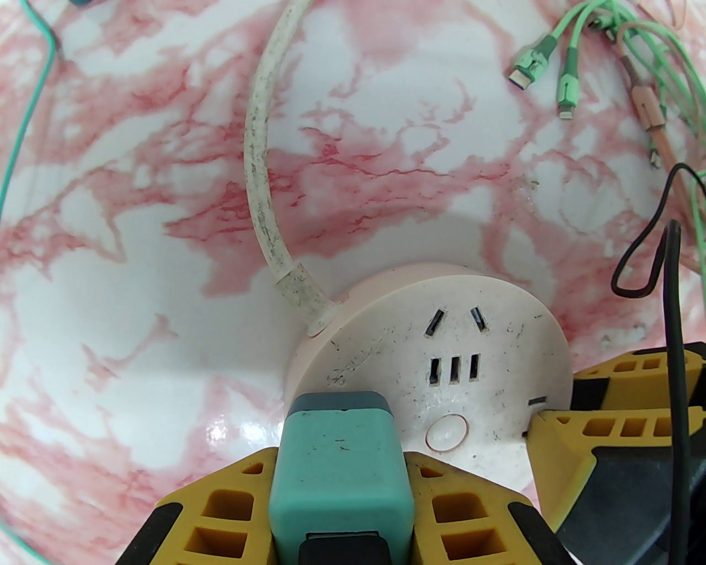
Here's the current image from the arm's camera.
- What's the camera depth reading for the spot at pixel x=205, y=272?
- Maybe 11.9 centimeters.
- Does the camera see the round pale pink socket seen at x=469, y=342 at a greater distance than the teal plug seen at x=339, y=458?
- Yes.
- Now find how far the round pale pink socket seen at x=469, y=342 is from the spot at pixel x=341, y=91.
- Around 9.0 centimeters.
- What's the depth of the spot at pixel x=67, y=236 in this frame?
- About 11.1 centimeters.
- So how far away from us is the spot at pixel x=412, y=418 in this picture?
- The camera is 10.3 centimeters from the spot at pixel x=412, y=418.
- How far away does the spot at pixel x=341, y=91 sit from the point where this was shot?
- It's 11.4 centimeters away.
